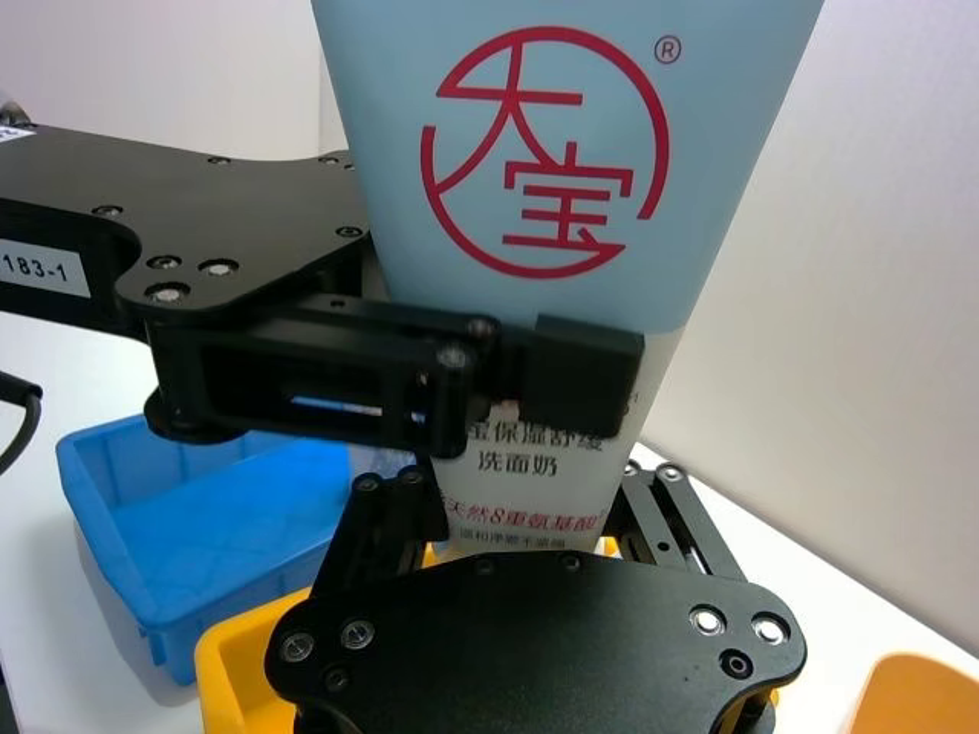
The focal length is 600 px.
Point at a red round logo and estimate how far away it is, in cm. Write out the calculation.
Location: (569, 182)
Edges: (421, 152), (669, 152)
Apparent span = 669 - 421 = 248 px
Physical span ≈ 3.9 cm
Distance from the camera = focal length × physical span / apparent span = 600 × 3.9 / 248 = 9.4 cm
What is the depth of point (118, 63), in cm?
72.9
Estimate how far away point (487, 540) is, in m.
0.131
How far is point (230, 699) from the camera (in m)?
0.267
